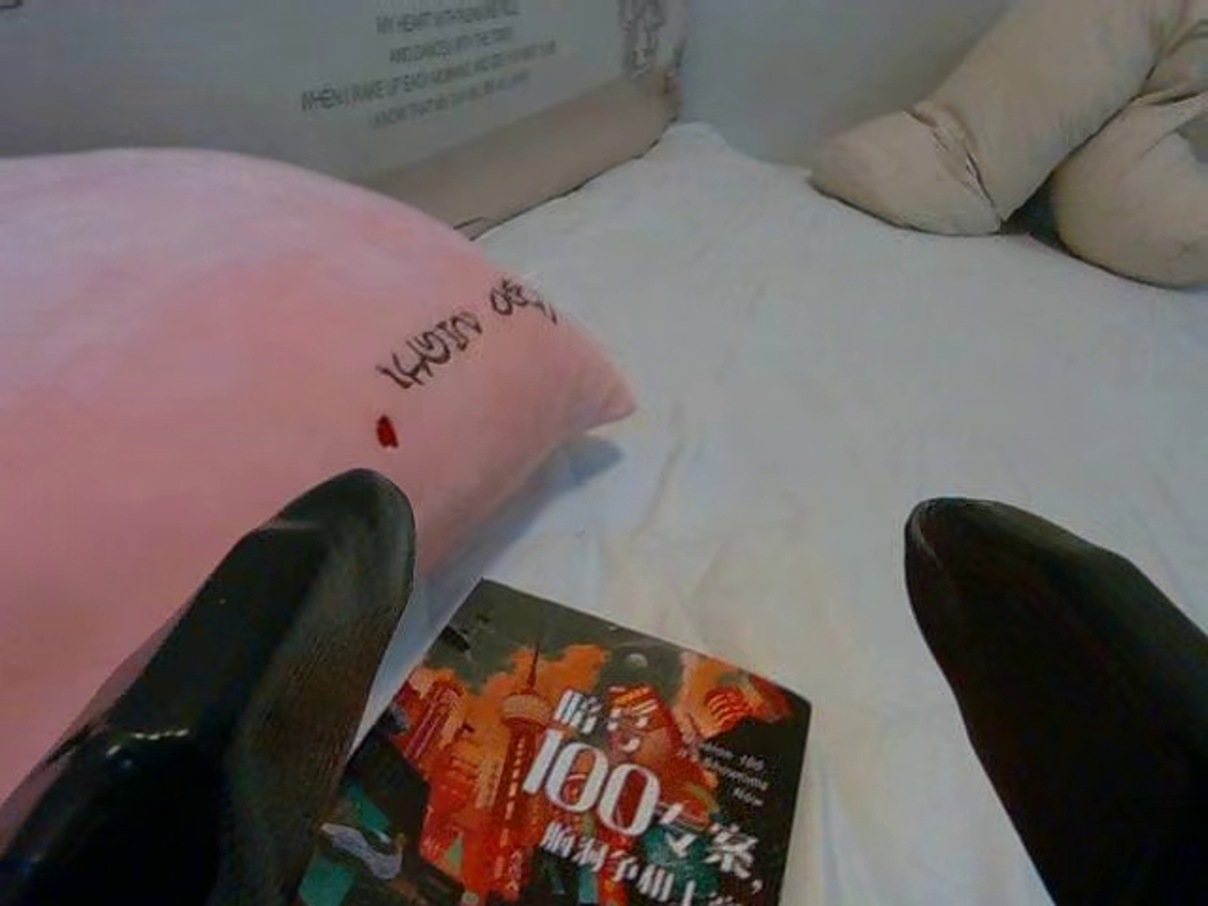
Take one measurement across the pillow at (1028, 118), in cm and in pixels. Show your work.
Actual span: about 17.7 cm
Edges: (975, 47), (1060, 161)
Span in the image = sqrt((1060 - 975)^2 + (161 - 47)^2) = 142 px
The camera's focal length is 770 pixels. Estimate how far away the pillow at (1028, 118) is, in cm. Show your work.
Depth = focal length * actual span / span in the image = 770 * 17.7 / 142 = 96.0 cm
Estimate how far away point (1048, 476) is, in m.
0.517
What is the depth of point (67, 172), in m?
0.276
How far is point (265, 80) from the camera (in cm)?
47.9
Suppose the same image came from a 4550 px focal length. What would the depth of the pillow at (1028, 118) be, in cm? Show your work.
Depth = focal length * actual span / span in the image = 4550 * 17.7 / 142 = 567.1 cm
